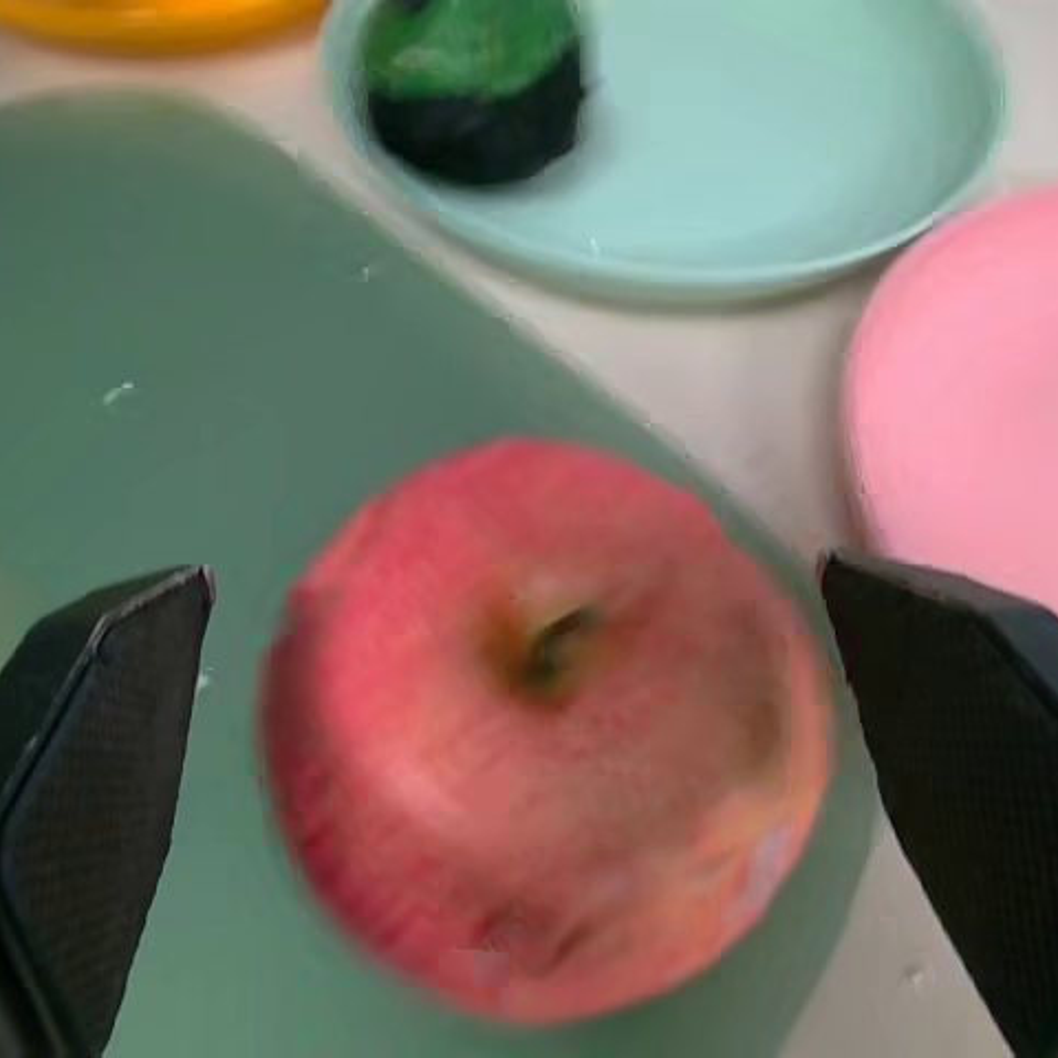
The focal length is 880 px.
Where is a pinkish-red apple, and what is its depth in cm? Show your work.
Pixel: (549, 704)
Endpoints: (341, 534), (742, 934)
Span in pixels = √((742 − 341)² + (934 − 534)²) = 566 px
Real span ≈ 7.4 cm
Depth = focal length × real span / span in pixels = 880 × 7.4 / 566 = 11.5 cm
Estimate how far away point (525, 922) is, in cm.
10.0
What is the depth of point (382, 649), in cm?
11.0
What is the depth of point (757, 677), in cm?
11.1
